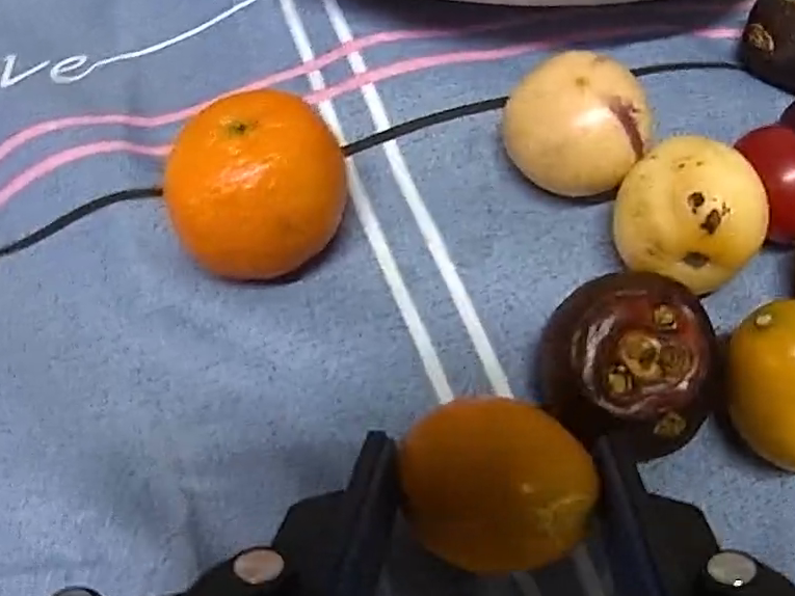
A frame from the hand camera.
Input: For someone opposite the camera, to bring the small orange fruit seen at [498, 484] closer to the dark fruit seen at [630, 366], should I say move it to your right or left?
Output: left
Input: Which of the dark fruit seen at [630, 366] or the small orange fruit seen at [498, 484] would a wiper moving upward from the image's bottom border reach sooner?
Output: the small orange fruit
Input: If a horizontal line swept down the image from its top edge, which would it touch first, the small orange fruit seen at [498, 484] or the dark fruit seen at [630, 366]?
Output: the dark fruit
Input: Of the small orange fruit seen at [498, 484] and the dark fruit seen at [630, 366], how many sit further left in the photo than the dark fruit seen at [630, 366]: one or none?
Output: one
